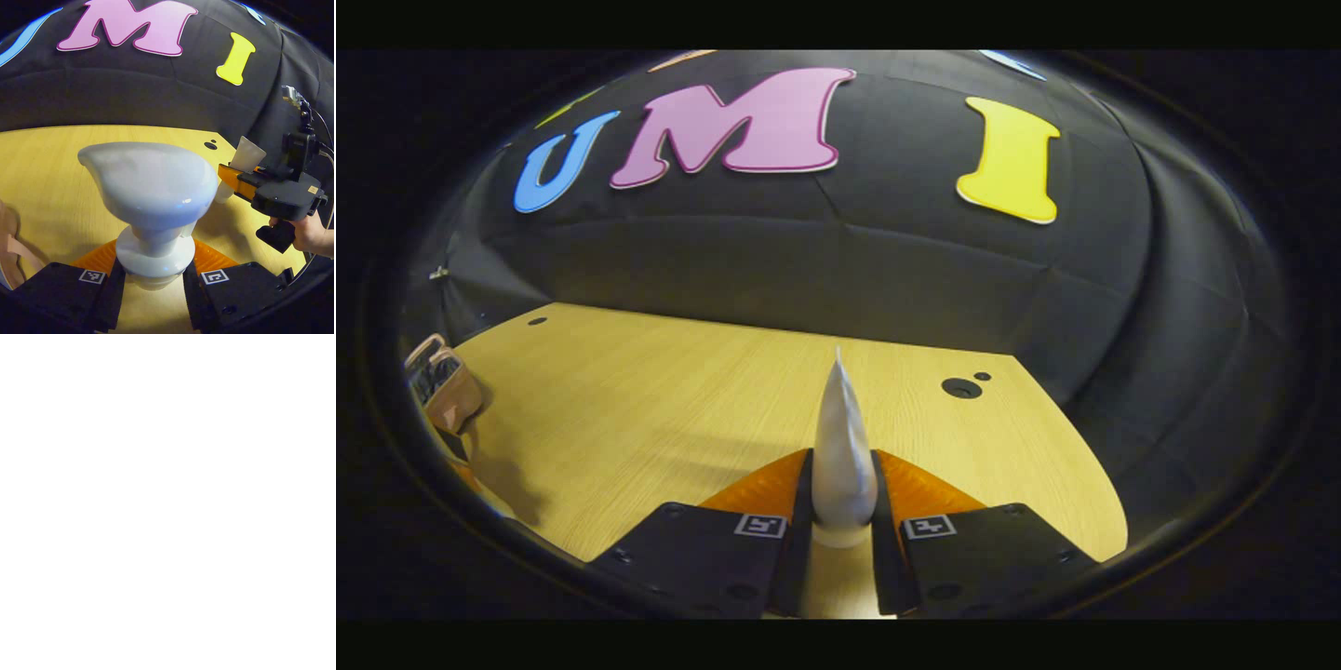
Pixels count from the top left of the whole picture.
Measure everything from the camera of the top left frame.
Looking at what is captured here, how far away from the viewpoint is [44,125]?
0.40 meters

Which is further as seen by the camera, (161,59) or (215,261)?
(161,59)

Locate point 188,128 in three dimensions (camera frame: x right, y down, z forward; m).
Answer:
(0.092, -0.186, 0.631)

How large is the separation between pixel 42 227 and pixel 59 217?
0.163ft

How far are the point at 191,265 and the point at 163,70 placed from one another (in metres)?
0.51

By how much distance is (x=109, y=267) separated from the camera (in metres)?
0.07

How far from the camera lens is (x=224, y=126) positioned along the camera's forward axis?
66.6 centimetres

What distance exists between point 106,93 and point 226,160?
1.623 ft

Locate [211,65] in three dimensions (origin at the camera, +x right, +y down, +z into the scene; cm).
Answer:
(15.9, -39.2, 38.2)

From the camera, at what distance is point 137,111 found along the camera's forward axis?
49.1cm

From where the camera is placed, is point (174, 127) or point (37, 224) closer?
point (37, 224)

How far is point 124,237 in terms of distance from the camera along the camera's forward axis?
9.2cm

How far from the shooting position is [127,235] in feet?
0.31

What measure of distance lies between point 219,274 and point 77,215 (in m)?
0.28

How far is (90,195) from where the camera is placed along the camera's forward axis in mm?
293

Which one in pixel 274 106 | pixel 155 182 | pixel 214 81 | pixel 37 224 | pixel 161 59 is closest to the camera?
pixel 155 182

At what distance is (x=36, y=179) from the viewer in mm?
270

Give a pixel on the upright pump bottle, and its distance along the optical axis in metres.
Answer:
[150,205], 0.048 metres
